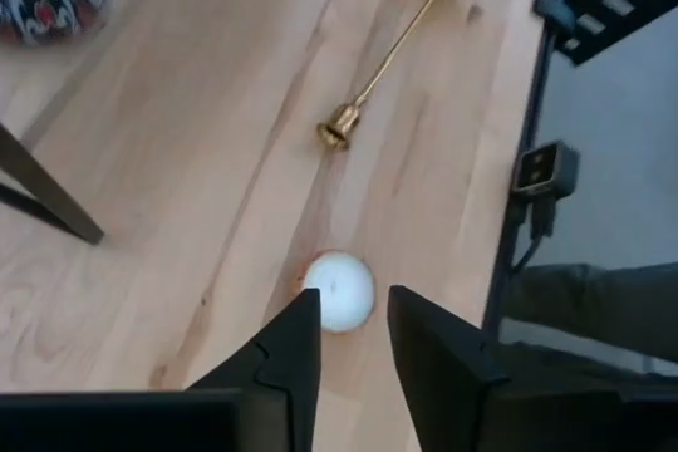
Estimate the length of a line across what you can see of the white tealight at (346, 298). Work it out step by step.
Actual span ≈ 5.6 cm
Edges: (324, 254), (359, 325)
Apparent span = √((359 − 324)² + (325 − 254)²) = 79 px
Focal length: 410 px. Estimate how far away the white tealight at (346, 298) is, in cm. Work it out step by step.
Distance from the camera = focal length × actual span / apparent span = 410 × 5.6 / 79 = 29.1 cm
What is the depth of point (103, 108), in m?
0.294
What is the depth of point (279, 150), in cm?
32.9
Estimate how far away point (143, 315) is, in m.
0.275
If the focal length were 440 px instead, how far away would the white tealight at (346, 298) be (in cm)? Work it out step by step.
Distance from the camera = focal length × actual span / apparent span = 440 × 5.6 / 79 = 31.2 cm
